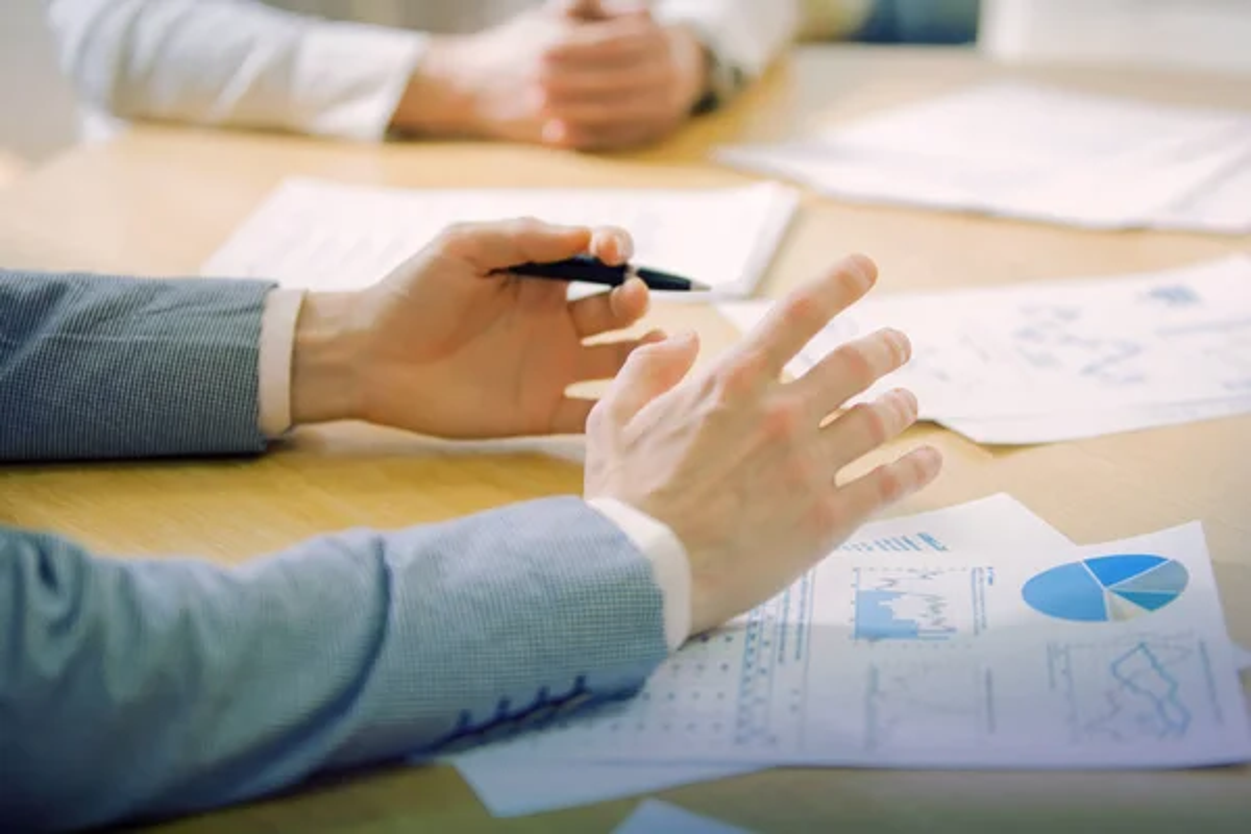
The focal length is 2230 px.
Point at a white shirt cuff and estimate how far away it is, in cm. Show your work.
Position in the image: (659, 561)
Edge pixels: (611, 499), (689, 634)
Apparent size = √((689 − 611)² + (634 − 499)²) = 156 px
Actual size ≈ 6.1 cm
Distance from the camera = focal length × actual size ÷ apparent size = 2230 × 6.1 ÷ 156 = 87.2 cm
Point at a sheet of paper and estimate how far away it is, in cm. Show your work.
Position in the image: (953, 668)
Edge pixels: (503, 749), (1229, 643)
Apparent size = √((1229 − 503)² + (749 − 643)²) = 734 px
Actual size ≈ 28.5 cm
Distance from the camera = focal length × actual size ÷ apparent size = 2230 × 28.5 ÷ 734 = 86.6 cm
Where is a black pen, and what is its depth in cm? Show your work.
Position in the image: (605, 274)
Edge pixels: (503, 270), (709, 288)
Apparent size = √((709 − 503)² + (288 − 270)²) = 207 px
Actual size ≈ 10.0 cm
Distance from the camera = focal length × actual size ÷ apparent size = 2230 × 10.0 ÷ 207 = 107.7 cm
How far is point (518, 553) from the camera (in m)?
0.865
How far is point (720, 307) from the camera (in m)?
1.220
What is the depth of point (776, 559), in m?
0.895
